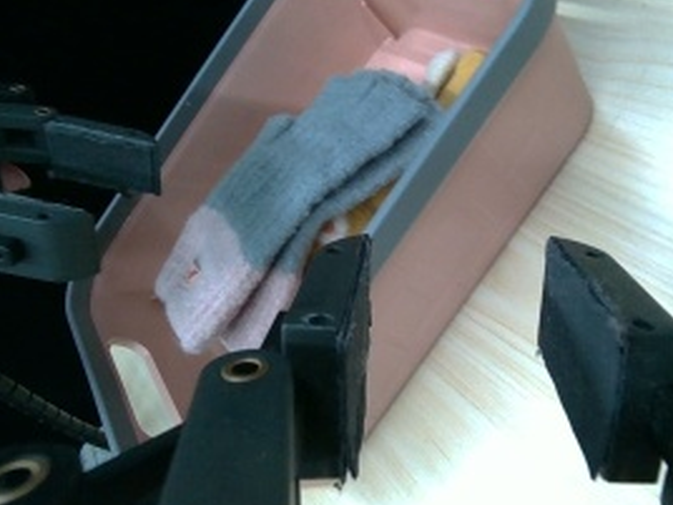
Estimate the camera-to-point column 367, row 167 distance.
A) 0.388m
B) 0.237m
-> B) 0.237m
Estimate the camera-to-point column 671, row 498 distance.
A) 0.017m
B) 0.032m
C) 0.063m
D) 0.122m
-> C) 0.063m
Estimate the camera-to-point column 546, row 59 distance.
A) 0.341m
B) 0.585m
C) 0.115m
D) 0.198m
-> D) 0.198m
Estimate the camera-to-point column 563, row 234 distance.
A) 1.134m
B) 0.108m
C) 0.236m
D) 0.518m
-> C) 0.236m
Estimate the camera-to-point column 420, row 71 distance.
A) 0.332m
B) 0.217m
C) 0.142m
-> A) 0.332m
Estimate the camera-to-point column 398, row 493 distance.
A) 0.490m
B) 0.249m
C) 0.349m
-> B) 0.249m
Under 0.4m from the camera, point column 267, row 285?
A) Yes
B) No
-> A) Yes
